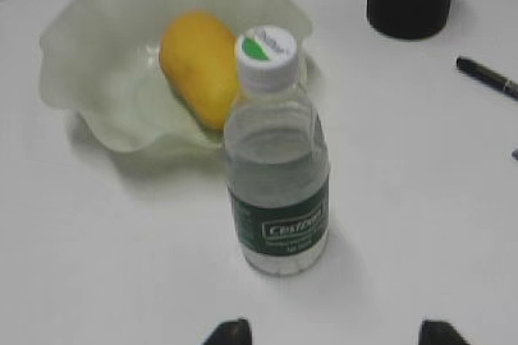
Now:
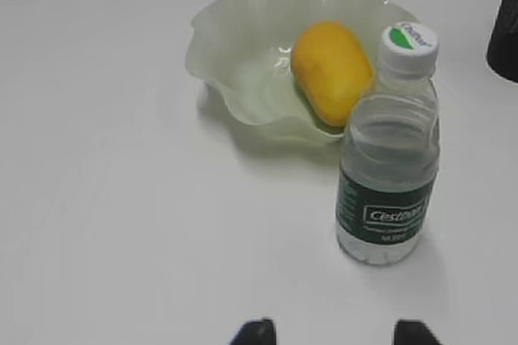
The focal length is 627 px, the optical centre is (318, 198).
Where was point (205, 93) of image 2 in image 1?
[73, 117]
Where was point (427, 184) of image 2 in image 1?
[321, 188]
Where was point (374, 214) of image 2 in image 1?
[273, 229]
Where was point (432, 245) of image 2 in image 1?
[343, 240]
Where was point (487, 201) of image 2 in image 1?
[391, 177]
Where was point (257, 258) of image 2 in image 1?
[162, 294]
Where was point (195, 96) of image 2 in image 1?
[62, 119]
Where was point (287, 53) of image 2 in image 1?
[155, 53]
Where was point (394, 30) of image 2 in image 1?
[247, 40]
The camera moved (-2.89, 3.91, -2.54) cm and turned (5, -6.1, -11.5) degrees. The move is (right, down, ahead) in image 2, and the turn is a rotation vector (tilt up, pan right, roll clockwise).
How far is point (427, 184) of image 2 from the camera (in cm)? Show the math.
In image 1: (321, 188)
Lens distortion: small
Corrected for the turn = (321, 188) rotated by (-5, 6.1, 11.5) degrees = (384, 250)
Parallax in y = 250 - 184 = 66 px
Pixels from centre = 250 - 198 = 52 px
Depth = (focal length * move down - pixels from centre * move ahead) / parallax = (627 * 3.91 - 52 * (-2.54)) / 66 = (2451.57 - (-132.08)) / 66 = 2583.65 / 66 = 39.1 cm
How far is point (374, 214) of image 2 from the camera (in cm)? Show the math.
In image 1: (273, 229)
Lens distortion: small
Corrected for the turn = (273, 229) rotated by (-5, 6.1, 11.5) degrees = (329, 281)
Parallax in y = 281 - 214 = 67 px
Pixels from centre = 281 - 198 = 83 px
Depth = (focal length * move down - pixels from centre * move ahead) / parallax = (627 * 3.91 - 83 * (-2.54)) / 67 = (2451.57 - (-210.82)) / 67 = 2662.39 / 67 = 39.7 cm
